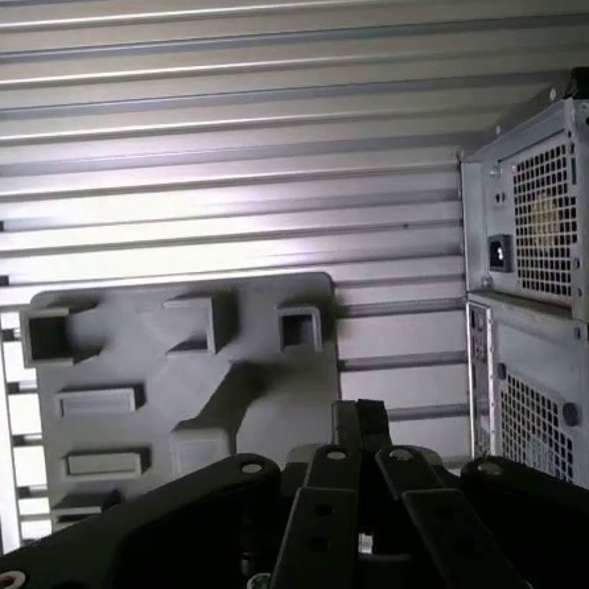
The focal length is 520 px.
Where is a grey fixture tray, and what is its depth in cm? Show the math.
Location: (164, 381)
Opposite edges: (41, 410), (335, 358)
Apparent size = √((335 - 41)² + (410 - 358)²) = 299 px
Actual size ≈ 21.5 cm
Depth = focal length · actual size / apparent size = 520 · 21.5 / 299 = 37.4 cm
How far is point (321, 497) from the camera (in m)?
0.09
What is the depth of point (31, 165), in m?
0.38
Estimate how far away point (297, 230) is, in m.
0.38
